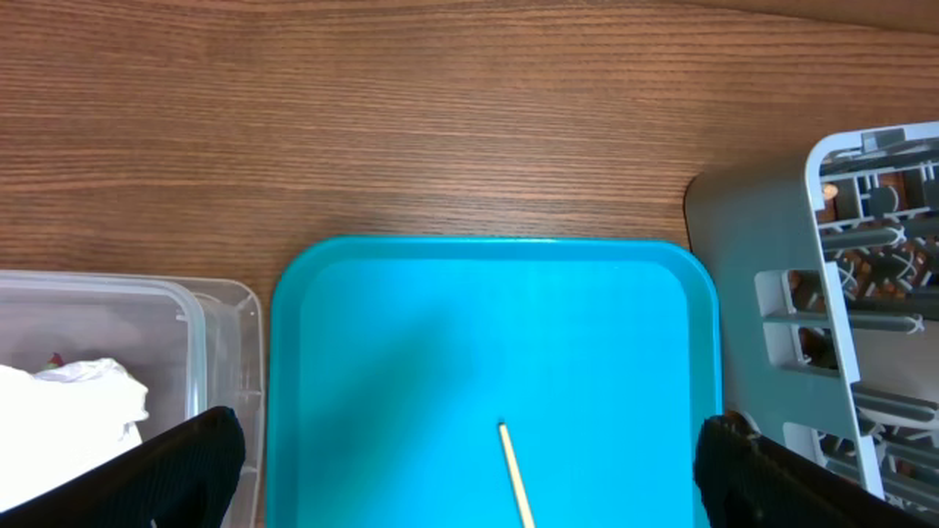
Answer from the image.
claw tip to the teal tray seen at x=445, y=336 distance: 22.5 cm
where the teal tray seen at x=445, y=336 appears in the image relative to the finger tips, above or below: above
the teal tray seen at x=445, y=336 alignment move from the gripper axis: 1.7 cm to the left; 11.1 cm down
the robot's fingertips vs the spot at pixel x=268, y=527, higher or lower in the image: higher
